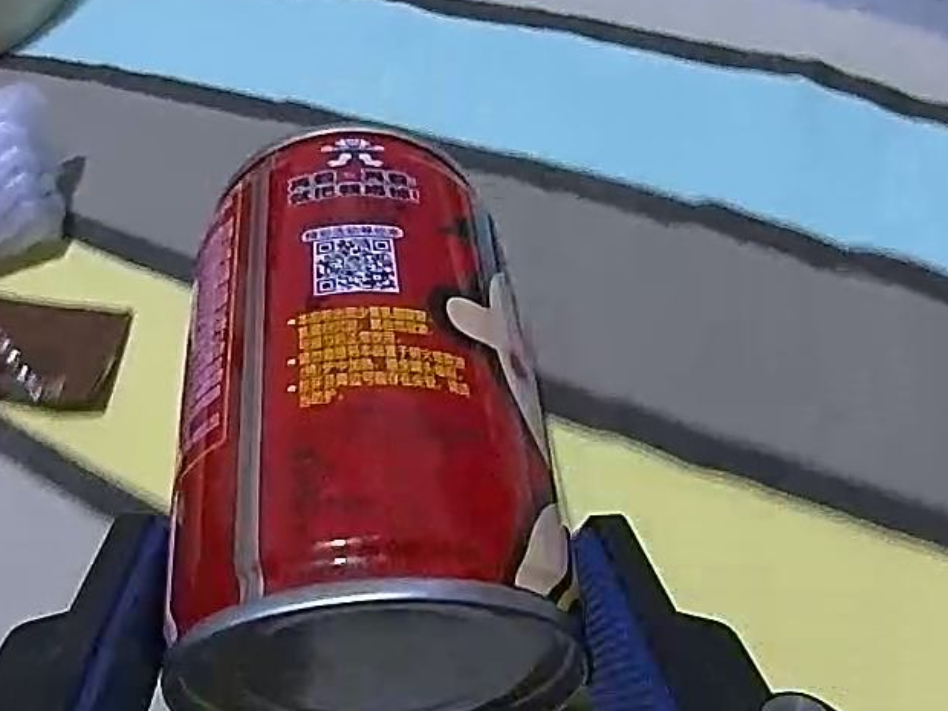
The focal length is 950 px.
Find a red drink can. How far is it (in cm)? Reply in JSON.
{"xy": [370, 551], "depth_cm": 9.3}
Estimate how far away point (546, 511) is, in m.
0.10
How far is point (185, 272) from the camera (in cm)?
20.3
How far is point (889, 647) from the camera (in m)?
0.12
